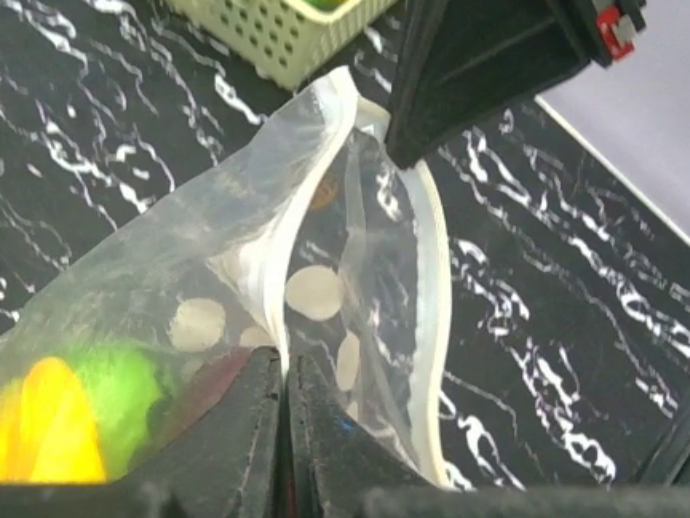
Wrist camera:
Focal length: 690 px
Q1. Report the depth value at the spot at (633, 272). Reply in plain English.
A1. Looking through the camera, the spot at (633, 272) is about 62 centimeters away.

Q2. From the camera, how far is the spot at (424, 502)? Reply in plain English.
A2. From where the picture was taken, the spot at (424, 502) is about 3 centimeters away.

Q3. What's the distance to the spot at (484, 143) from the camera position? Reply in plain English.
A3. The camera is separated from the spot at (484, 143) by 63 centimeters.

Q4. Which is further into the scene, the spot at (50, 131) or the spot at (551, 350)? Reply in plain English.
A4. Given the spot at (50, 131) and the spot at (551, 350), the farther one from the lens is the spot at (551, 350).

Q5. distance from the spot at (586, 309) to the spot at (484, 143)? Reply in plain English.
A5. Between the spot at (586, 309) and the spot at (484, 143), the distance is 17 centimeters.

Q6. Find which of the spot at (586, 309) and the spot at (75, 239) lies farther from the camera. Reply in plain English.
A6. Of the spot at (586, 309) and the spot at (75, 239), the camera is farther from the spot at (586, 309).

